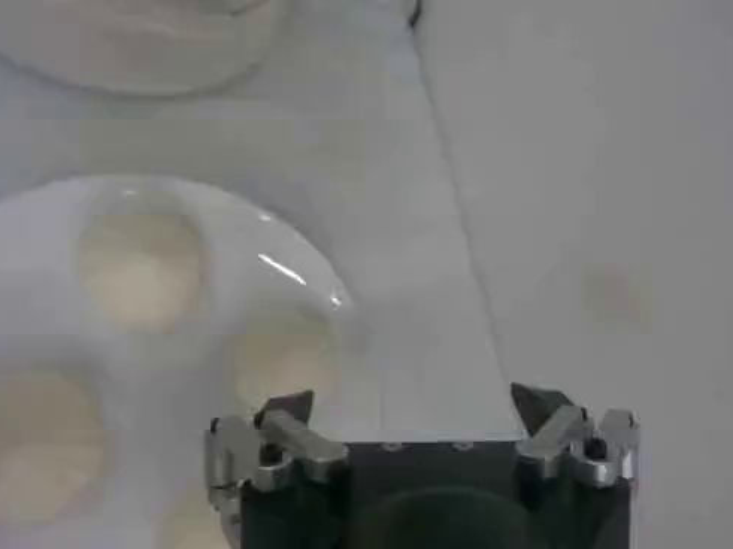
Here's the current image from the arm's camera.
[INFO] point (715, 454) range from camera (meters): 0.330
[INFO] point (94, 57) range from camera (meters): 0.374
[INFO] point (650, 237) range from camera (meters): 0.363
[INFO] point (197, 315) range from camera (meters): 0.356
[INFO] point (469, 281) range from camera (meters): 0.495
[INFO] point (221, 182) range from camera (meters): 0.398
